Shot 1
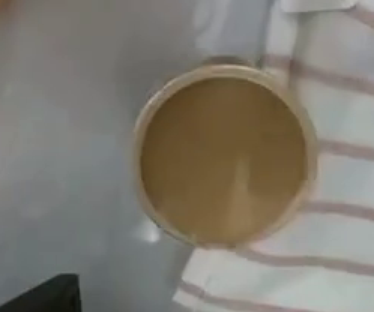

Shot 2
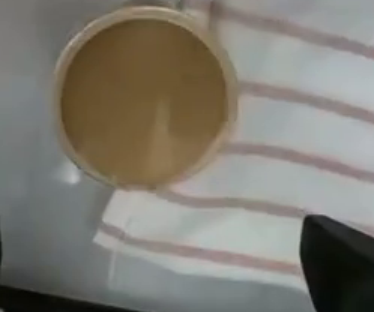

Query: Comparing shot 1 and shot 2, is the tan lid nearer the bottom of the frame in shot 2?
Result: No
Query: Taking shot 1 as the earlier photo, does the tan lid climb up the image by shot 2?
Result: Yes
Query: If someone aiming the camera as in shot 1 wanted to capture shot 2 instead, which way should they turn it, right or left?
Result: Right
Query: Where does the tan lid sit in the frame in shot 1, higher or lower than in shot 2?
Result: Lower
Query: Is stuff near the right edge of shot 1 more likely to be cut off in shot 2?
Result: No
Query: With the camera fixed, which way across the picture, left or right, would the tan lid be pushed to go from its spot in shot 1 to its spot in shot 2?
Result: Left
